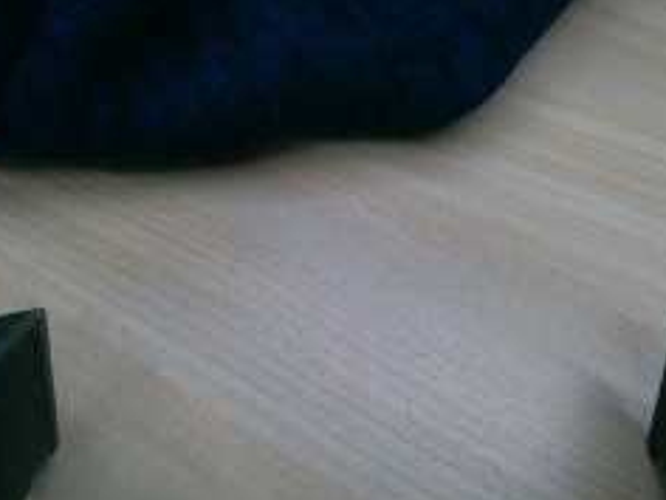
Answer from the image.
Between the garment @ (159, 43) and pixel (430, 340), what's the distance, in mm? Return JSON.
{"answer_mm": 76}
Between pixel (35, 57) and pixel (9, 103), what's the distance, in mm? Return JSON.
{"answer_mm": 10}
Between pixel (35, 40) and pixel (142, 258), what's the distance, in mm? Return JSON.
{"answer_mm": 44}
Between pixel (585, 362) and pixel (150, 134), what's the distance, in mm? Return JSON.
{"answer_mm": 89}
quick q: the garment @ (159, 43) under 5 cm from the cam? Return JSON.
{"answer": false}
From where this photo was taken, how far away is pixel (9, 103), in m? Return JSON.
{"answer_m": 0.112}
